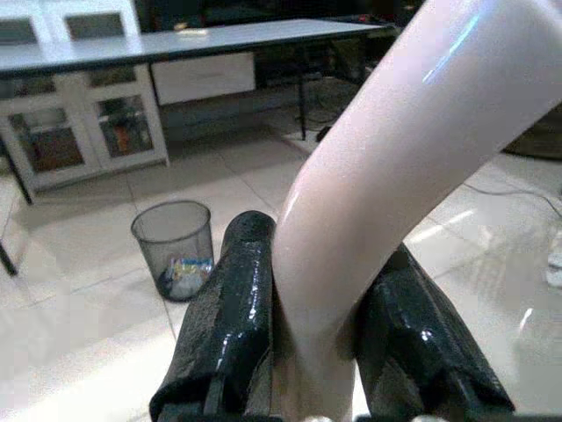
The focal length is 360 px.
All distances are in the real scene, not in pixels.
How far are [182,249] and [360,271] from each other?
3.120 ft

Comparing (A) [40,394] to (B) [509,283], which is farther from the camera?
(B) [509,283]

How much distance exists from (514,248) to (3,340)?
5.137ft

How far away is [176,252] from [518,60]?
95.8cm

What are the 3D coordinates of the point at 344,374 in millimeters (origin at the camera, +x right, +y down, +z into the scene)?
(14, 36, 77)

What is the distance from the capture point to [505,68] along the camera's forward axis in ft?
0.270

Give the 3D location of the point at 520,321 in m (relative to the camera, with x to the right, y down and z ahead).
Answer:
(0.638, 0.301, 0.943)

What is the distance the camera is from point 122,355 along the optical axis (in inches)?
35.83

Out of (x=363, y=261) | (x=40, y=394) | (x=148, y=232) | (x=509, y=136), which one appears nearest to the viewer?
(x=363, y=261)

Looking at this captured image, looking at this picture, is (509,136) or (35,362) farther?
(35,362)

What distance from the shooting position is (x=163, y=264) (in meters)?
0.979

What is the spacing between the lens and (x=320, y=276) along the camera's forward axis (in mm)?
60

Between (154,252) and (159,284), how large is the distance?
0.123 m

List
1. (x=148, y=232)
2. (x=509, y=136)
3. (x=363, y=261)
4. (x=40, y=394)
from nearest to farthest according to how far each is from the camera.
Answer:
(x=363, y=261), (x=509, y=136), (x=40, y=394), (x=148, y=232)

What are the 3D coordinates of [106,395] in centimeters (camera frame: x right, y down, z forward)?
(-41.1, 43.9, 83.2)

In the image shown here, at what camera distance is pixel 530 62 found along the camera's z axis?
80 mm

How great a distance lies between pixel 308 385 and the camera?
71 millimetres

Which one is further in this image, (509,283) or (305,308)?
(509,283)

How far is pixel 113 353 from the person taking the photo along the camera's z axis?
91.6 cm

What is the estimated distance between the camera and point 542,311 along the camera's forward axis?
96.5cm

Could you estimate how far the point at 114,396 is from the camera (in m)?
0.829

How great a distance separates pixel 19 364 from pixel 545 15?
3.886ft
